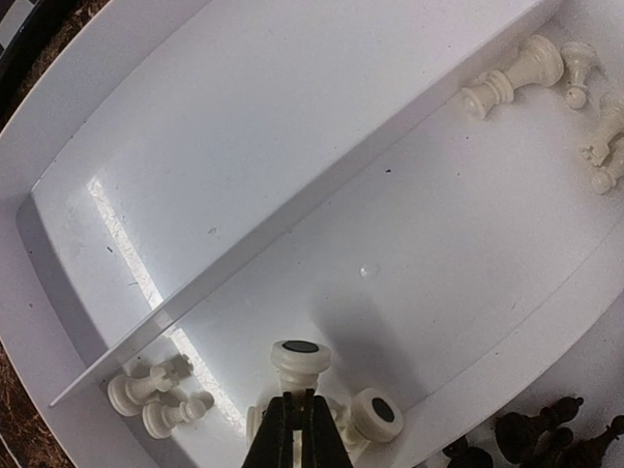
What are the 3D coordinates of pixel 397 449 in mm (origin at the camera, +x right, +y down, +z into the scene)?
(27, 66, 93)

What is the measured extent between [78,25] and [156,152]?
0.107 metres

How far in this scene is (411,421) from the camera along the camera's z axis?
0.103m

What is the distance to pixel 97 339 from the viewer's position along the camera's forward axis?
5.20 inches

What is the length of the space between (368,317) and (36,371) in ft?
0.446

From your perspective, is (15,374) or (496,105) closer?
(496,105)

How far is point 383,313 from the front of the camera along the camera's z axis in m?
0.115

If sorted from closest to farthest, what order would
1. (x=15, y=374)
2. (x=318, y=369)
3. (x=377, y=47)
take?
(x=318, y=369), (x=377, y=47), (x=15, y=374)

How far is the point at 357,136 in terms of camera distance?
0.117m

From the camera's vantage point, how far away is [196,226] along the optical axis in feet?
0.411

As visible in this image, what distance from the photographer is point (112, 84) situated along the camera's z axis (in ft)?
0.426

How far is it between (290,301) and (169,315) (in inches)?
1.83

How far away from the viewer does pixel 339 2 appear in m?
0.119

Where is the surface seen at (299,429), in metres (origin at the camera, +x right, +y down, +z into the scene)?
(-0.003, 0.052, 0.084)

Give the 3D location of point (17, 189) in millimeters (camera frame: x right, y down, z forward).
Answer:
(-145, -21, 131)

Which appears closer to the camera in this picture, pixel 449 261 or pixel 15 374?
pixel 449 261

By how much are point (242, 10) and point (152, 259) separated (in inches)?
4.23

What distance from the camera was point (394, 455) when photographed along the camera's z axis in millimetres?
91

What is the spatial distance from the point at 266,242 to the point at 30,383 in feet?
0.373

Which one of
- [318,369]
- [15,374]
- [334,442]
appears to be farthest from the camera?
[15,374]

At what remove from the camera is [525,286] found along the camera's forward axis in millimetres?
107

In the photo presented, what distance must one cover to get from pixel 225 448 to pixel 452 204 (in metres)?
0.126

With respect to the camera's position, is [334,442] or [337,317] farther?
[337,317]
